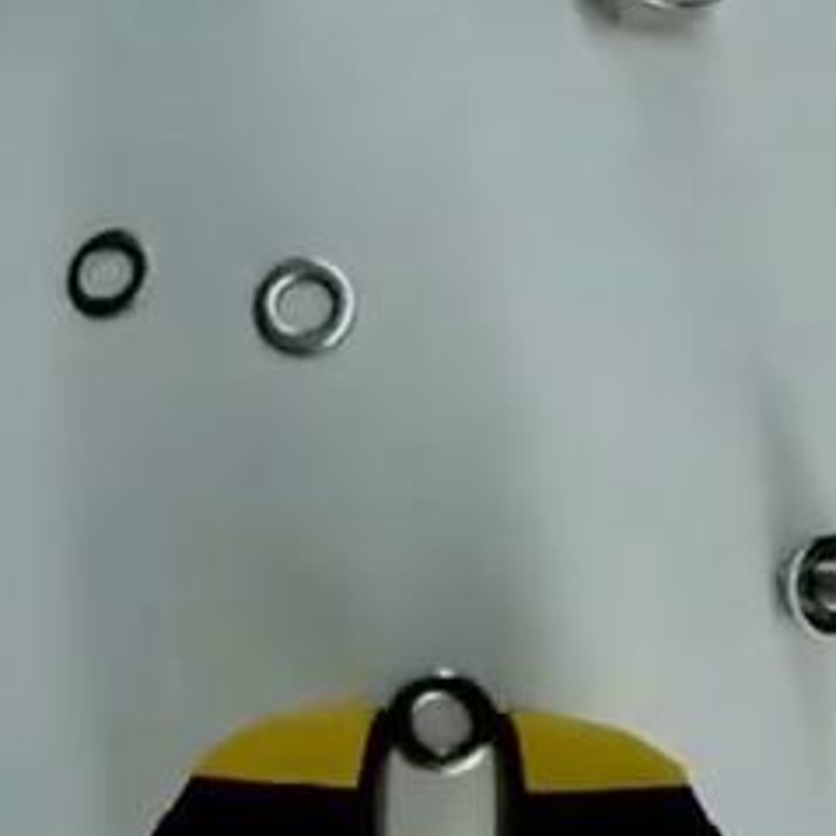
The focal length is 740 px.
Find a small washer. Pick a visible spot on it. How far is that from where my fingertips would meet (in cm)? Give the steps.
Where the fingertips would meet: at (434, 734), depth ≈ 12.5 cm
Small washer: at (295, 341), depth ≈ 13.7 cm
Ahead = object depth - fingertip depth = 13.7 - 12.5 = 1.2 cm
Right of the fingertips ≈ -2.6 cm
Down from the fingertips ≈ -7.2 cm
Total distance = sqrt(ahead^2 + right^2 + down^2) = sqrt(1.2^2 + (-2.6)^2 + (-7.2)^2) = 7.7 cm
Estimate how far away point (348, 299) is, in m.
0.138
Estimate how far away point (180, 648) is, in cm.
12.4
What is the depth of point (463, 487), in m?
0.130
